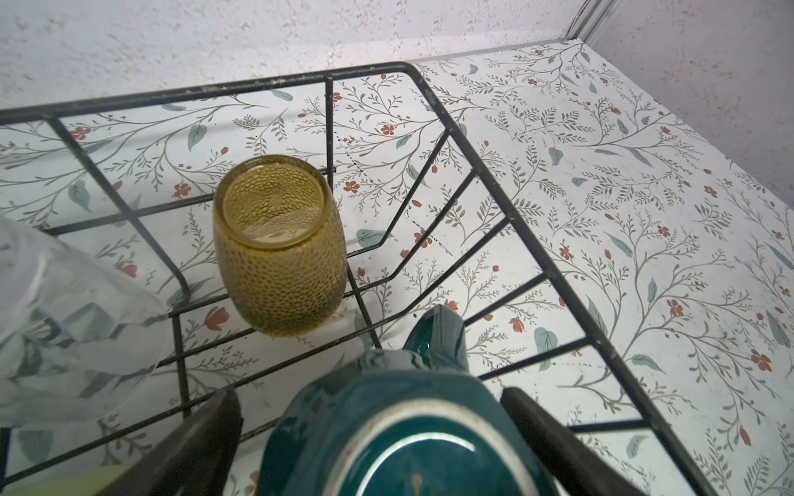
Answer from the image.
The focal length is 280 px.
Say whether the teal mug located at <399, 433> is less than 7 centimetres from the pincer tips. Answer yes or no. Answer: Yes
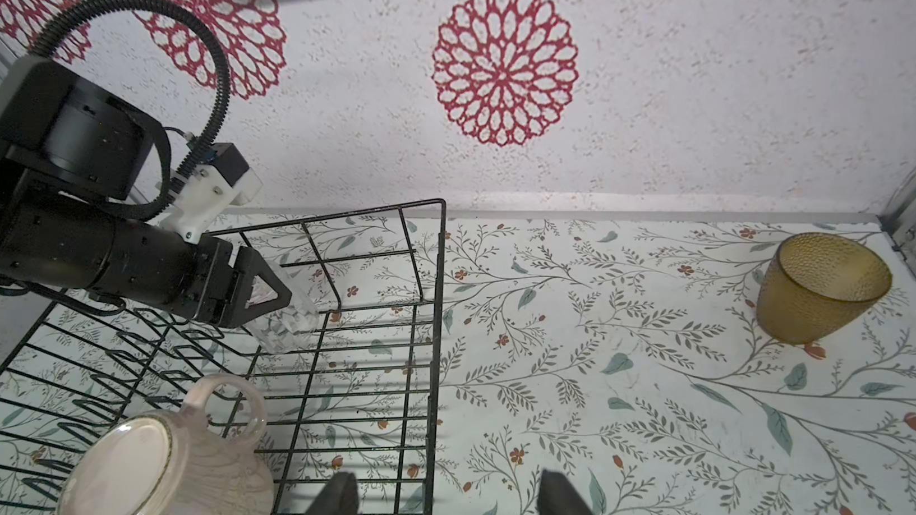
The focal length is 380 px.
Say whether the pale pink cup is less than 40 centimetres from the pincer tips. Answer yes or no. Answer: Yes
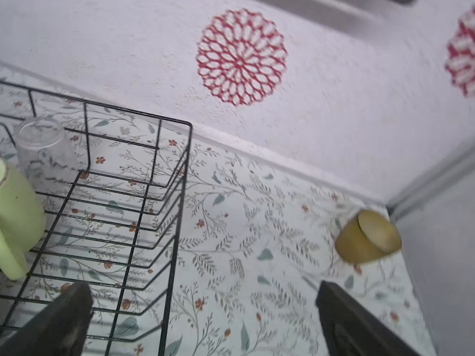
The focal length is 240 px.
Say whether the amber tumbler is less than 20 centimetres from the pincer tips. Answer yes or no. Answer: No
